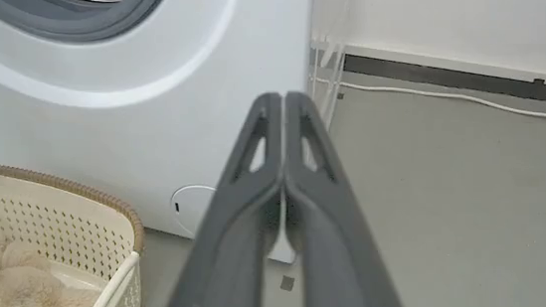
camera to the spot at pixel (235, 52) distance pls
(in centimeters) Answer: 47.6 centimeters
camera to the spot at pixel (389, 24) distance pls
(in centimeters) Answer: 97.6 centimeters
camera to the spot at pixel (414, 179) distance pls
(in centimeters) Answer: 84.8 centimeters
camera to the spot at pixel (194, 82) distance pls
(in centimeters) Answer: 51.5 centimeters
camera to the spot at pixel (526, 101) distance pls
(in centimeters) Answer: 99.8 centimeters
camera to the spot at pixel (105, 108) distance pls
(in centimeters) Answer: 57.9 centimeters
